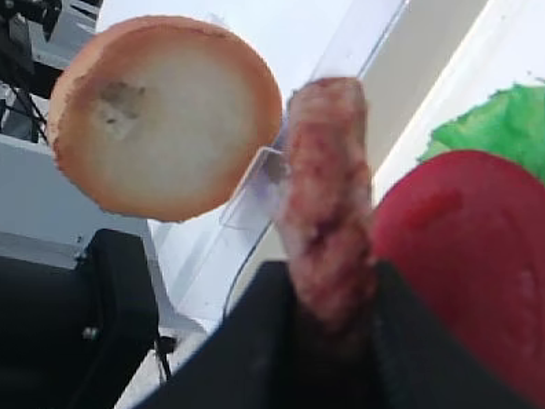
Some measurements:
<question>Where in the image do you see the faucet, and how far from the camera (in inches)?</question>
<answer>This image doesn't seem to have a faucet in it.</answer>
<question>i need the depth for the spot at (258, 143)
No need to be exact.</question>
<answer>12 inches</answer>
